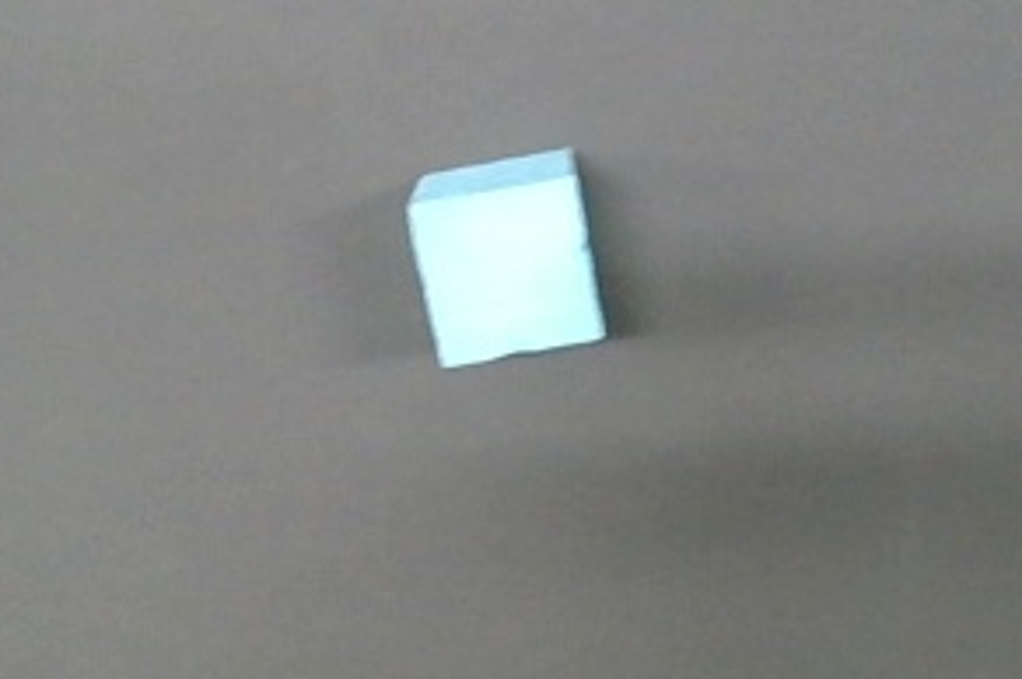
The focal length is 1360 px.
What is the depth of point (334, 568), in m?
0.582
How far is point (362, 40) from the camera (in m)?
0.523
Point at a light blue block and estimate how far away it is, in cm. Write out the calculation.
Pixel: (502, 257)
Edges: (487, 166), (521, 352)
Apparent size = sqrt((521 - 487)^2 + (352 - 166)^2) = 189 px
True size ≈ 6.9 cm
Depth = focal length * true size / apparent size = 1360 * 6.9 / 189 = 49.7 cm
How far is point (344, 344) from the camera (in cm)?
55.5
